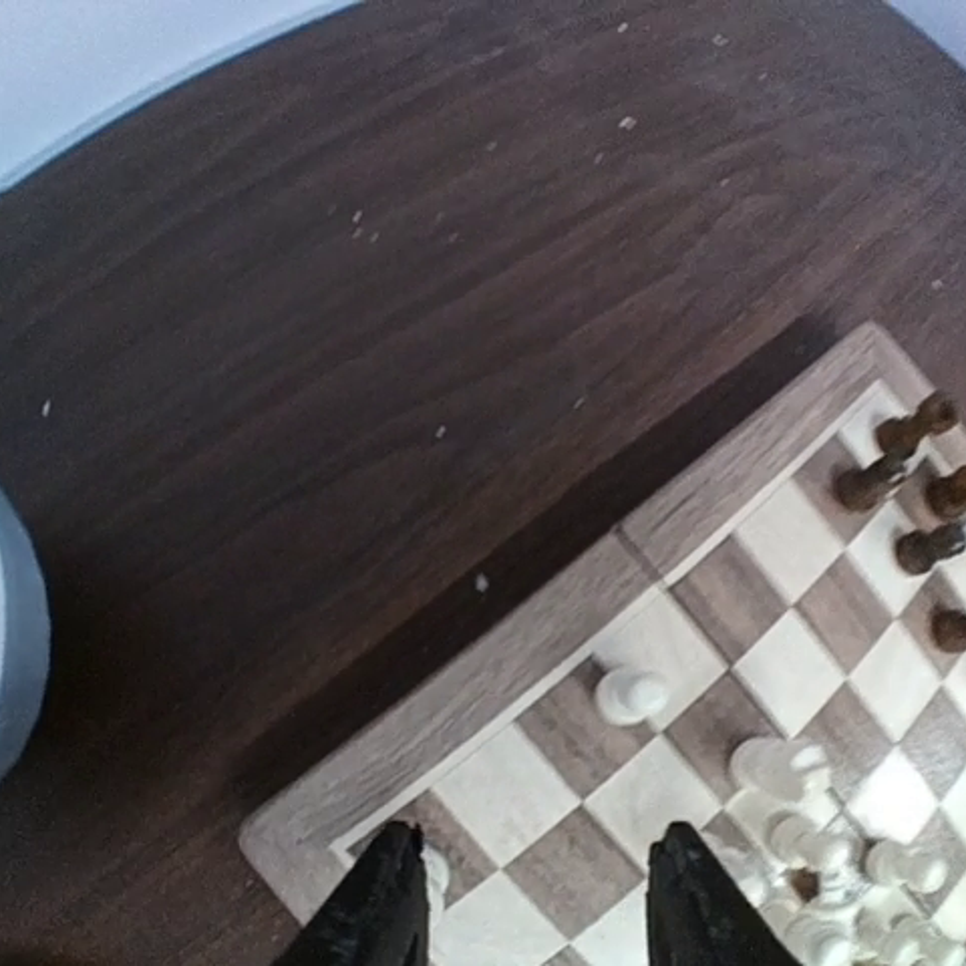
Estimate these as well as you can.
The white pawn at column 630, row 695 width?
A: 2.0 centimeters B: 3.8 centimeters
Answer: A: 2.0 centimeters
If you measured straight from the white pawn at column 630, row 695 to the board at column 769, row 602 with a ruler, what would you get?
A: 5.5 centimeters B: 8.6 centimeters C: 3.5 centimeters D: 13.4 centimeters
Answer: A: 5.5 centimeters
How far is the white pawn at column 630, row 695 from where the picture was taken?
A: 85.5 centimeters B: 17.9 centimeters C: 8.2 centimeters D: 39.1 centimeters
Answer: B: 17.9 centimeters
